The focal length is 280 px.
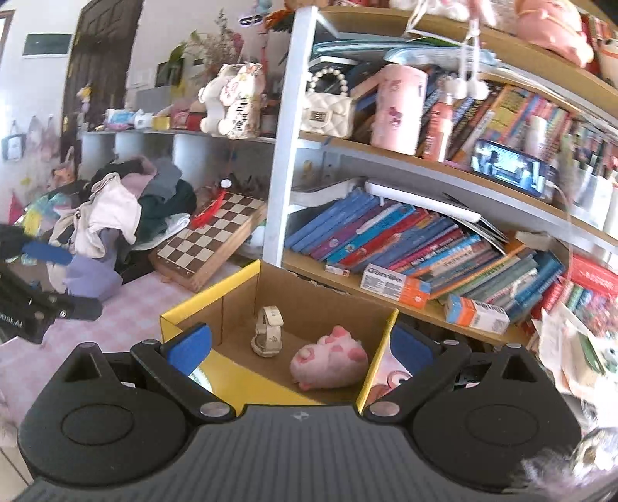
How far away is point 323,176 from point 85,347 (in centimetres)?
80.1

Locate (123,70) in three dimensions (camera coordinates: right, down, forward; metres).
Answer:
(-0.966, -1.026, 1.122)

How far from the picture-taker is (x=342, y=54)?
468 mm

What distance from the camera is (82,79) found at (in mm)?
1311

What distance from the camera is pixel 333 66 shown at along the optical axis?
48.9 cm

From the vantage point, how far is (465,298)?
53.5 cm

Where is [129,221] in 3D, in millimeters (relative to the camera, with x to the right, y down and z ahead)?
(-360, -76, 539)

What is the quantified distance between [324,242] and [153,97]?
3.270ft

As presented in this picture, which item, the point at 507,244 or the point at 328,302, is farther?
the point at 507,244

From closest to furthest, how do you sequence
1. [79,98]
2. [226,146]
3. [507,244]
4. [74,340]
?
1. [74,340]
2. [507,244]
3. [226,146]
4. [79,98]

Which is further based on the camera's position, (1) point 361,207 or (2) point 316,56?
(1) point 361,207

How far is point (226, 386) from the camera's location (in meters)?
0.281

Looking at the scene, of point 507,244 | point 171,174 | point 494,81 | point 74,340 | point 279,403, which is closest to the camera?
point 279,403

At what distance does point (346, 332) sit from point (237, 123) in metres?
0.477

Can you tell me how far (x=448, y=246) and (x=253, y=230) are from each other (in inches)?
17.38

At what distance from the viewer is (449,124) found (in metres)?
0.425

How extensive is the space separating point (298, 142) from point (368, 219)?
0.725 ft

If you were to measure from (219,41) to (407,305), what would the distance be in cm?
88.3

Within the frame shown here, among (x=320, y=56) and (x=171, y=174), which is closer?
(x=320, y=56)

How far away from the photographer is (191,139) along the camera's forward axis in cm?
81.0

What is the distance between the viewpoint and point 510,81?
1.193 feet

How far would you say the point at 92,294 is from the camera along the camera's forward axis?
0.430m

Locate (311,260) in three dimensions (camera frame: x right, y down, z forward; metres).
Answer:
(0.031, 0.008, 0.690)
